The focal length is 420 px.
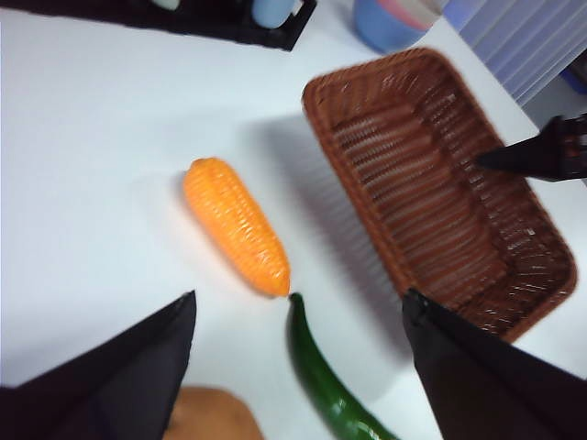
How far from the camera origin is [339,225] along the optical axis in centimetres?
44.7

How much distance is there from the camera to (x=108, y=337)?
0.285 meters

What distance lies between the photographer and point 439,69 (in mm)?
480

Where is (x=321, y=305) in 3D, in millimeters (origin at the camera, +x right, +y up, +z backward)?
(19, -78, -381)

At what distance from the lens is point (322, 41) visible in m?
0.668

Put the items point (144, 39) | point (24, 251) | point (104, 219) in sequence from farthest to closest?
point (144, 39) → point (104, 219) → point (24, 251)

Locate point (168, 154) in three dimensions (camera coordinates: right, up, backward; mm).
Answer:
(-125, 63, -395)

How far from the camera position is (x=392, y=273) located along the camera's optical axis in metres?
0.325

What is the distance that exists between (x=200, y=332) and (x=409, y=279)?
165 millimetres

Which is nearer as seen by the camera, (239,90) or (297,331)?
(297,331)

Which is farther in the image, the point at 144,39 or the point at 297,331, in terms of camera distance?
the point at 144,39

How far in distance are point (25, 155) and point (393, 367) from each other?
1.171 feet

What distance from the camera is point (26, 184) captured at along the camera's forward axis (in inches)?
12.39

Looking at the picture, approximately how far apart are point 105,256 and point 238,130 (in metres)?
0.208

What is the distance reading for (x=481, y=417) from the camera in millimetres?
88

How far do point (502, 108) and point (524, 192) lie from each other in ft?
1.904

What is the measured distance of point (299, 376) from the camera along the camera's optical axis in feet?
1.081
